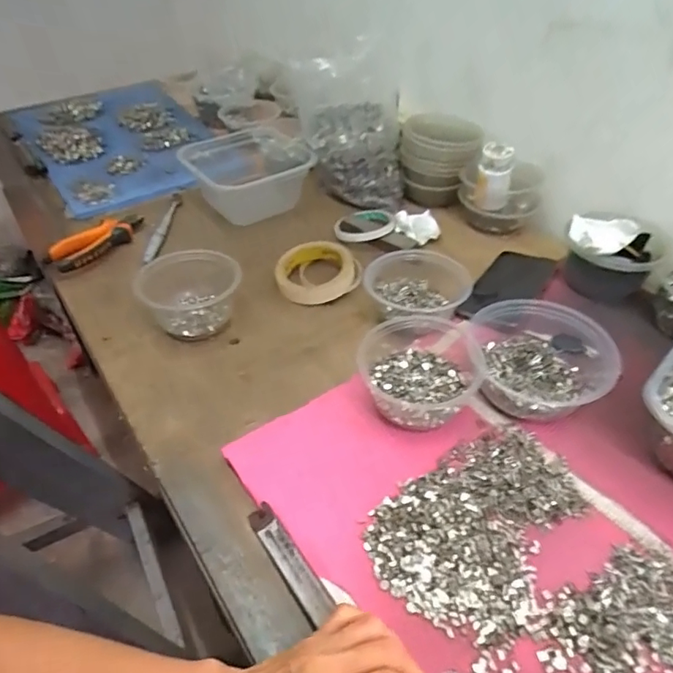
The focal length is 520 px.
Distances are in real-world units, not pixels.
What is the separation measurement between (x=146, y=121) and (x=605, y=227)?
837 millimetres

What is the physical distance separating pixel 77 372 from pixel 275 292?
107.2 centimetres

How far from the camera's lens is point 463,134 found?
2.515 feet

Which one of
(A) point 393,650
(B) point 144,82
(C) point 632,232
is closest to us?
(A) point 393,650

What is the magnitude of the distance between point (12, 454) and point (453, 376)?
708mm

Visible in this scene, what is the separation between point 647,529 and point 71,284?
683 millimetres

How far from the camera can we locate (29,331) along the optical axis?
4.939ft

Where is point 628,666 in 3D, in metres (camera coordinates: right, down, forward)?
(0.193, 0.218, 0.341)

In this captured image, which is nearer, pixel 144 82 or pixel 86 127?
pixel 86 127

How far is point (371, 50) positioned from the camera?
2.381 feet

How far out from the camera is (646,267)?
1.881 feet

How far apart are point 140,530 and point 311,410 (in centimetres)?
69.2

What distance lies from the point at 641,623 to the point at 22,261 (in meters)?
1.688

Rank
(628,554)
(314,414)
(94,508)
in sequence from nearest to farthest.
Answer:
(628,554), (314,414), (94,508)

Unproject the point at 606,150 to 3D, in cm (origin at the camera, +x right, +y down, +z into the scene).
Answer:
(34.6, -23.9, 66.2)

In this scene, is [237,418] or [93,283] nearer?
[237,418]

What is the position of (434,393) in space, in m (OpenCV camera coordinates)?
(0.093, 0.054, 0.487)

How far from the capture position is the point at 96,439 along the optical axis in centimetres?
145.5

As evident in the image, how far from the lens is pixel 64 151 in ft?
2.940

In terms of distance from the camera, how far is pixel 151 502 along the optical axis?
1.145 m

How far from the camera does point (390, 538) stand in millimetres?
402

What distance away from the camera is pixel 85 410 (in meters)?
1.452

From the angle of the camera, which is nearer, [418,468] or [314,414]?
[418,468]
